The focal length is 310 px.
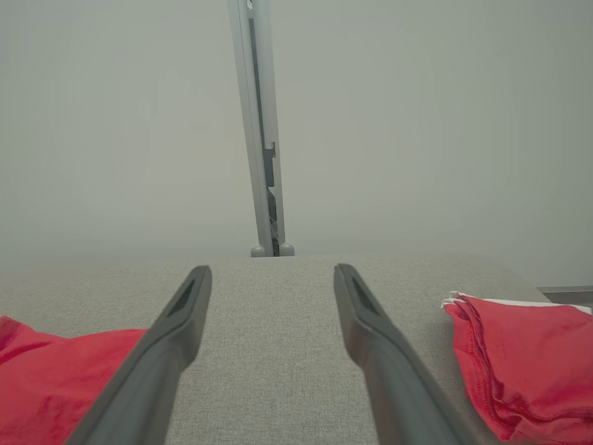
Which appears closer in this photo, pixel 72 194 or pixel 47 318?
pixel 47 318

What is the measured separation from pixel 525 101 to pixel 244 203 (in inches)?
25.47

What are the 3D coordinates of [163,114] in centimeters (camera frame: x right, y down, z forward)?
(-30.4, -24.6, 68.2)

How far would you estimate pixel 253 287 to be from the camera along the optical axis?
1.354 feet

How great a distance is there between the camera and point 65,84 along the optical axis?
64.7cm

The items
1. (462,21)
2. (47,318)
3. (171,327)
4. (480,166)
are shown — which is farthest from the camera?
(480,166)

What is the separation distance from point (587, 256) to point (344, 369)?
0.883 metres

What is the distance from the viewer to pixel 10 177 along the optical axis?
2.307 feet

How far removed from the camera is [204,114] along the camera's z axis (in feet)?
2.258

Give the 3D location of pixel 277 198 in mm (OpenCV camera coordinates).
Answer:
(-50, -60, 765)

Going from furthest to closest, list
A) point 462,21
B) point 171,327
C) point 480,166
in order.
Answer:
1. point 480,166
2. point 462,21
3. point 171,327

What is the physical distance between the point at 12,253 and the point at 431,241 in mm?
1151

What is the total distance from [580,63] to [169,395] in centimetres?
90.9

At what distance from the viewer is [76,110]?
26.21 inches

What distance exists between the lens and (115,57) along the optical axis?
2.092 feet

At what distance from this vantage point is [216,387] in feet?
0.868

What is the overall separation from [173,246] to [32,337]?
1.699 feet

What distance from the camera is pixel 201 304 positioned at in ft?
0.303

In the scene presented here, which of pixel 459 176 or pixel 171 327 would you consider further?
pixel 459 176

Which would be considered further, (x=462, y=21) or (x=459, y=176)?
(x=459, y=176)

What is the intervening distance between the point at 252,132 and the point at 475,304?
0.575 metres

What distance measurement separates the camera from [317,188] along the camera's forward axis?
755 mm

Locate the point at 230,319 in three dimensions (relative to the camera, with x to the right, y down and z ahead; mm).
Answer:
(-80, 116, 349)
